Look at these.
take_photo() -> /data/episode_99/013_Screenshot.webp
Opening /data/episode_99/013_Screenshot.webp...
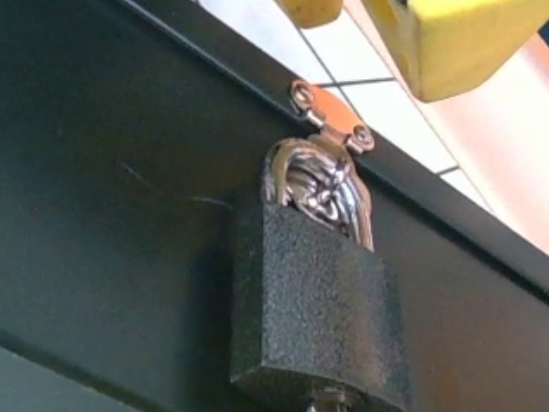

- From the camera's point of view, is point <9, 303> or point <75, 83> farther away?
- point <75, 83>
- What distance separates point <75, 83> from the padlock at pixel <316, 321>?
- around 0.056 m
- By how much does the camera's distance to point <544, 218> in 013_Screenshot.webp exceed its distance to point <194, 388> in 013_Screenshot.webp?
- around 0.511 m
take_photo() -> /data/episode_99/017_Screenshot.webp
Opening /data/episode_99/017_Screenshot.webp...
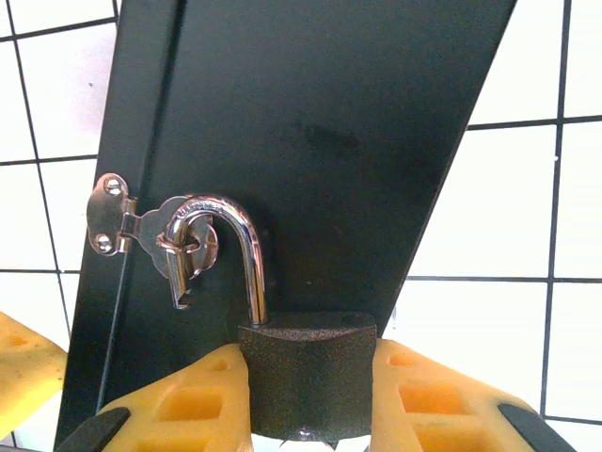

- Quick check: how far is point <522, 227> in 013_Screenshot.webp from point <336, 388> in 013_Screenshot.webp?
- around 0.567 m
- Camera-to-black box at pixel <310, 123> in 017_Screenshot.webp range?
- around 0.082 m
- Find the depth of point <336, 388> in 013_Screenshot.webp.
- around 0.094 m
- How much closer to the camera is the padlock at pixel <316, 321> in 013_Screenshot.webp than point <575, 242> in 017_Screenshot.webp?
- 0.135 m
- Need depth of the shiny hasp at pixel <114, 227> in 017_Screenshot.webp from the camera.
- around 0.097 m
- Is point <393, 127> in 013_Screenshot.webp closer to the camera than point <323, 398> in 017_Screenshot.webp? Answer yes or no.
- no
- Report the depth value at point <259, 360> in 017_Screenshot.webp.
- around 0.082 m
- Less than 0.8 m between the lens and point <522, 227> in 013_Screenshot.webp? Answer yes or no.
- yes
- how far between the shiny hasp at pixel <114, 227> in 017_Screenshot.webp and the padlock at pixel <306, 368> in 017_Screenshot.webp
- around 0.061 m
